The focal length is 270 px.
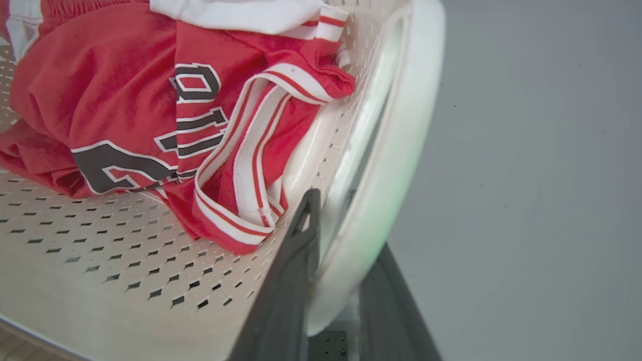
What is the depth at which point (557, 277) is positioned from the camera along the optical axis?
0.347 m

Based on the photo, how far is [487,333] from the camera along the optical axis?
1.146 ft

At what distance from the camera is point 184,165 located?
0.693 feet

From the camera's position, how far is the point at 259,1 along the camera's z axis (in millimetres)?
216

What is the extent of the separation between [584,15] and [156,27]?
509mm

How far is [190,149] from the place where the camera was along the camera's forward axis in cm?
20.8

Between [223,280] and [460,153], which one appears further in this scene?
[460,153]

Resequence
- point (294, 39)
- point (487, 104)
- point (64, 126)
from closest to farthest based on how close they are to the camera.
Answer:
point (64, 126)
point (294, 39)
point (487, 104)

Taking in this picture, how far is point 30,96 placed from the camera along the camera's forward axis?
0.181m

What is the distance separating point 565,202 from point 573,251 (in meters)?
0.069

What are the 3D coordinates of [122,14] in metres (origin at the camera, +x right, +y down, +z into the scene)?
(-0.145, -0.121, 0.195)

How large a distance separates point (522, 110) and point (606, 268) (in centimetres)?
24.7

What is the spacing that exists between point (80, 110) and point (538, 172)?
1.556 feet

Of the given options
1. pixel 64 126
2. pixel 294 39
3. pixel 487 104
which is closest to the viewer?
pixel 64 126

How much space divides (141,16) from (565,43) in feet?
1.568

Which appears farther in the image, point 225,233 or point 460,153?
point 460,153

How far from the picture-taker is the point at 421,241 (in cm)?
34.4

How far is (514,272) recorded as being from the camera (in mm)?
348

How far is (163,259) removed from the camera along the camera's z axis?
0.203 meters

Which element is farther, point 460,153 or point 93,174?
point 460,153

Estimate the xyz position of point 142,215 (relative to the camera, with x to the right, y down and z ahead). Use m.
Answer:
(-0.149, 0.029, 0.227)

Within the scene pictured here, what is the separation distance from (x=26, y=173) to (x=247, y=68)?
18.4 cm

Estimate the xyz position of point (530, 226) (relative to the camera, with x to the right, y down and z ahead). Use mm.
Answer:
(276, 61, 345)
